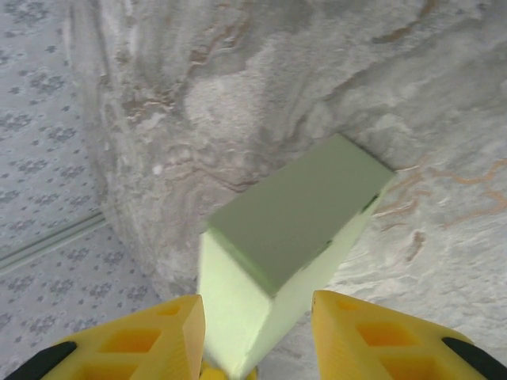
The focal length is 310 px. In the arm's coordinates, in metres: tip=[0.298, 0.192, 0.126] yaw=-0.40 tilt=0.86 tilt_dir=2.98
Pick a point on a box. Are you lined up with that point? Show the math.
Box: pixel (285, 229)
Where the gripper would land if lowered vertically: (423, 169)
Offset right in the image ≈ -0.021 m
Offset up in the image ≈ -0.004 m
Image right, in the arm's axes = (cos(yaw), sin(yaw)) = (cos(-0.40), sin(-0.40)) = (0.921, -0.389)
Image up, in the arm's axes = (-sin(yaw), cos(yaw)) = (0.389, 0.921)
Move = offset right * image right + offset up * image up = -0.021 * (0.921, -0.389) + (-0.004) * (0.389, 0.921) = (-0.021, 0.004) m
Target = tip + move = (0.298, 0.192) + (-0.021, 0.004) = (0.277, 0.196) m
Length of the move = sqrt((-0.021)^2 + 0.004^2) = 0.021 m
Lined up (within 0.02 m)? 0.021 >= 0.02, so no
